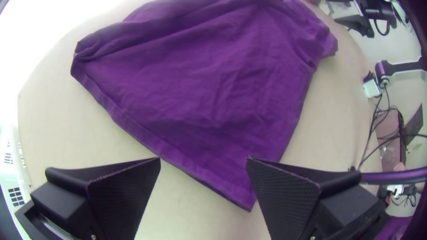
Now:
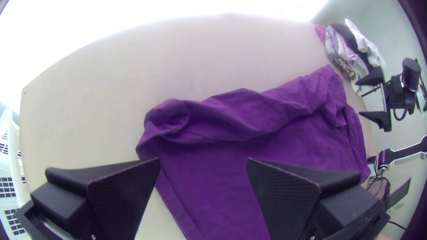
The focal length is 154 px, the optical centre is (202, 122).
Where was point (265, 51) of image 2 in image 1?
out of view
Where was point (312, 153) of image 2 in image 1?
[269, 51]
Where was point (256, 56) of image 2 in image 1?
out of view
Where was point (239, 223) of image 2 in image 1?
[190, 133]
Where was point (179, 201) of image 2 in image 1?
[123, 116]
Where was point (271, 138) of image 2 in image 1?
[209, 44]
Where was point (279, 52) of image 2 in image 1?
out of view
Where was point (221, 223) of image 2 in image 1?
[167, 134]
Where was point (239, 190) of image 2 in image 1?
[180, 94]
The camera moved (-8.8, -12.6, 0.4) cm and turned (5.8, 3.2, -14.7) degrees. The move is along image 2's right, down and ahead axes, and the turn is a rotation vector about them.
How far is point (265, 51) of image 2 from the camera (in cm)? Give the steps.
Match in image 1: out of view, so can't triangulate
Depth by eye ~ 31.1 cm
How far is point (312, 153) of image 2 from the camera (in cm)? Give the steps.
Match in image 1: (269, 51)
Lens distortion: too large to triangulate
Depth by eye ~ 23.7 cm
